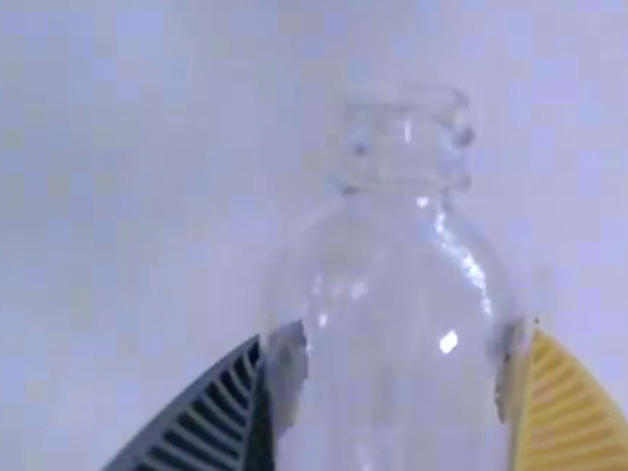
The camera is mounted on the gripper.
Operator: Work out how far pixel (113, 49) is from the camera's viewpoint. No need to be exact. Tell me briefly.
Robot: 26 cm, roughly.
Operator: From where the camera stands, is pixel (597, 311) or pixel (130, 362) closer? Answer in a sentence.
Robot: It's pixel (597, 311).
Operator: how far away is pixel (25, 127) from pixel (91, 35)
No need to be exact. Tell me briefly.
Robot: roughly 4 cm
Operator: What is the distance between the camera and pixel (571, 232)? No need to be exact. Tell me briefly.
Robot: 23 cm or so.
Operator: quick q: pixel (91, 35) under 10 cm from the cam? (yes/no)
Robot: no
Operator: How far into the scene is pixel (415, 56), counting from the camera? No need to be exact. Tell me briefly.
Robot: Depth: 24 cm.
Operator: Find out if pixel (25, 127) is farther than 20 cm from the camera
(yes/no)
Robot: yes
